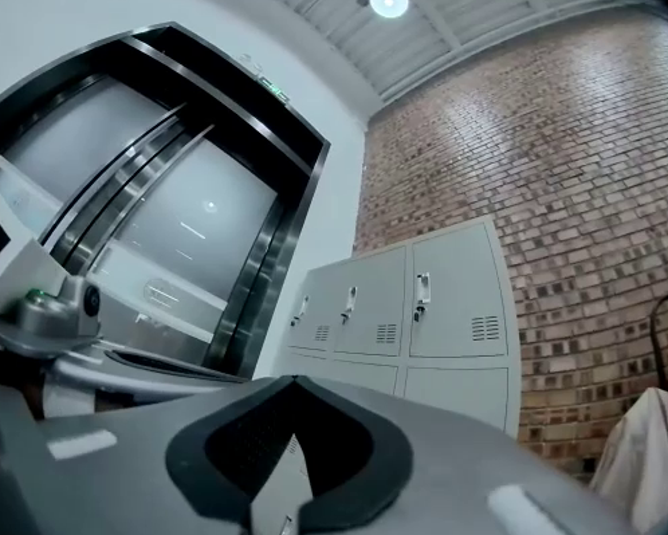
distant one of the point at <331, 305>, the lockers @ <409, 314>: point at <331, 305>
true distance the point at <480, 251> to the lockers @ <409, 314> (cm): 30
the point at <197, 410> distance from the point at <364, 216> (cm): 186
